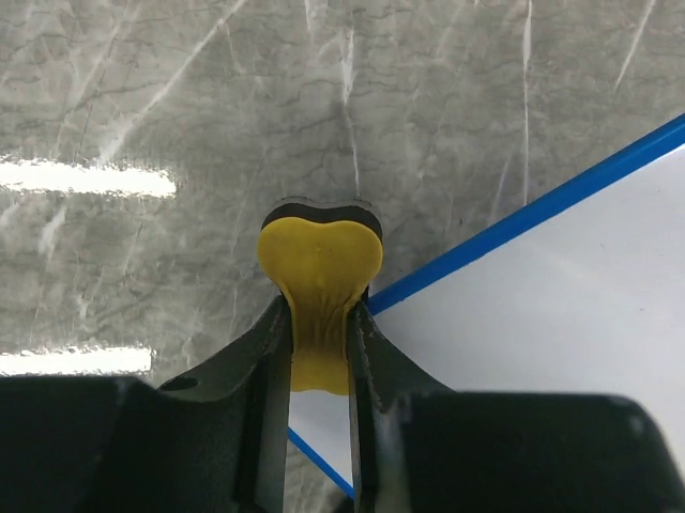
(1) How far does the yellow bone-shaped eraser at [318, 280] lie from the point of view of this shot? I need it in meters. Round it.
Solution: approximately 0.13 m
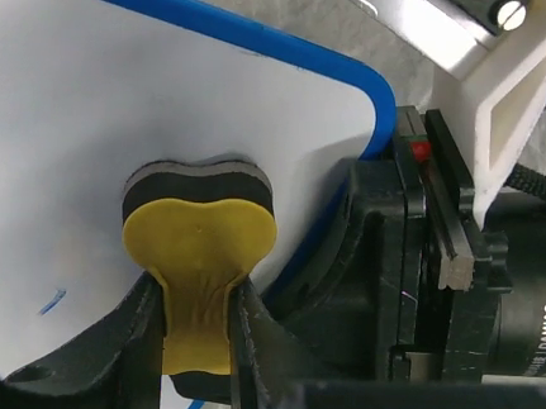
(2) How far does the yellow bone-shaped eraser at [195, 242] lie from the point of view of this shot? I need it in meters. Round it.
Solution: approximately 0.13 m
